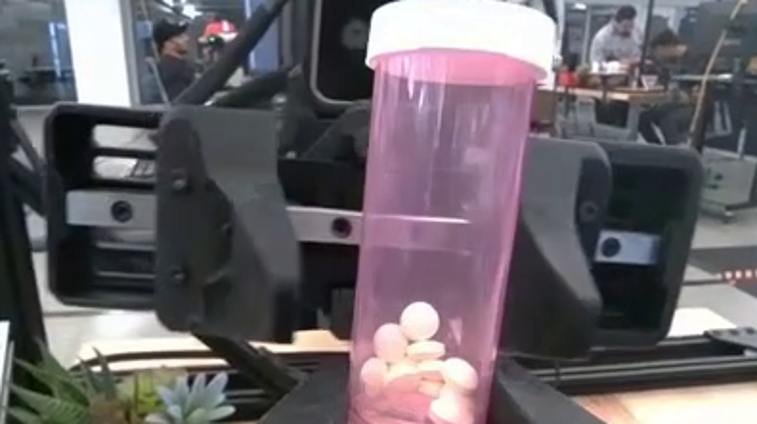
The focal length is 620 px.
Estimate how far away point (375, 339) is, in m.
0.096
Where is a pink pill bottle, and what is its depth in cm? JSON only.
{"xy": [459, 48], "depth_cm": 8.4}
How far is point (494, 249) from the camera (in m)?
0.093
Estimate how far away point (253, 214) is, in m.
0.127
